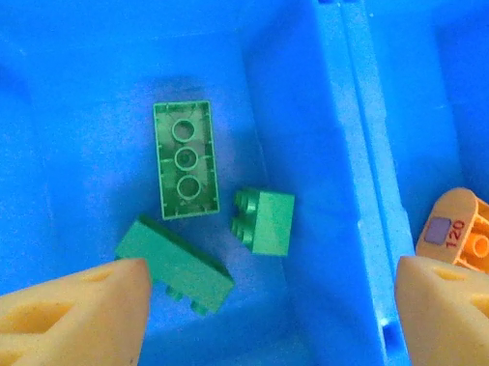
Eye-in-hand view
**Question:** If the photo were rotated 90 degrees counterclockwise, would the yellow lego located at (466, 233) appear above or below the green brick located at (262, 225)?
**Answer:** Above

**Question:** If the green lego located at (190, 273) and the yellow lego located at (466, 233) were both pushed rightward across the camera's view, which of the yellow lego located at (466, 233) or the green lego located at (190, 273) would be in the lead?
**Answer:** The yellow lego

